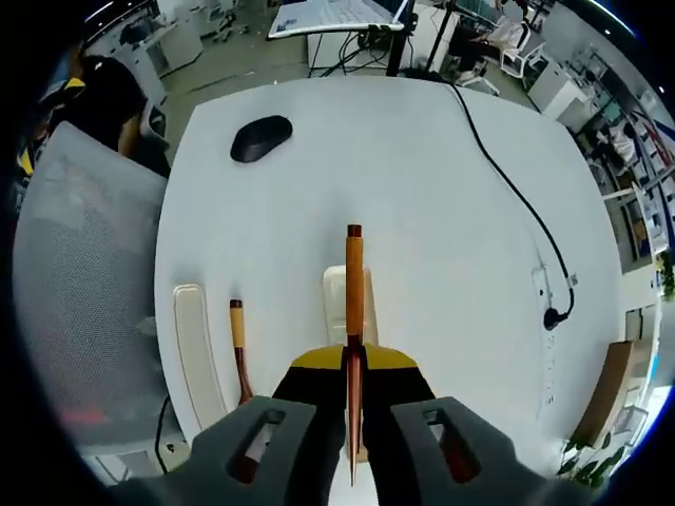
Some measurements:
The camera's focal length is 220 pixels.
Comparing the spot at x=244, y=193 and the spot at x=358, y=342, the smaller distance from the camera belongs to the spot at x=358, y=342.
Measured from the camera, the spot at x=278, y=280 is 251 mm away.
Checking the spot at x=289, y=413 against the spot at x=247, y=78, the one with less depth is the spot at x=289, y=413.
By my estimate, the spot at x=535, y=192 is 317 mm from the camera.
